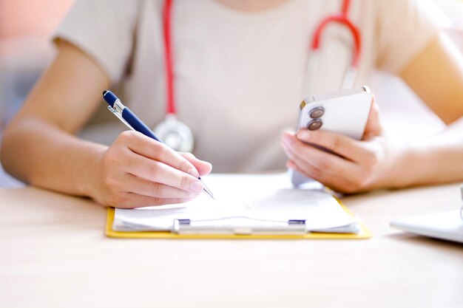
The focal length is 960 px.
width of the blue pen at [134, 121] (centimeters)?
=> 1.1 cm
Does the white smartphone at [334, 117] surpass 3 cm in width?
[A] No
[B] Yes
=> B
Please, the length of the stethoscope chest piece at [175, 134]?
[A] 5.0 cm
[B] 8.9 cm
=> A
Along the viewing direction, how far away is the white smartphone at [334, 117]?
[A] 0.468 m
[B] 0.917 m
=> B
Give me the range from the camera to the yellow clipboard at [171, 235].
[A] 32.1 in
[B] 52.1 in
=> A
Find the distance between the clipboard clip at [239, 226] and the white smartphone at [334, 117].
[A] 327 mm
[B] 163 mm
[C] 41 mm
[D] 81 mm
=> B
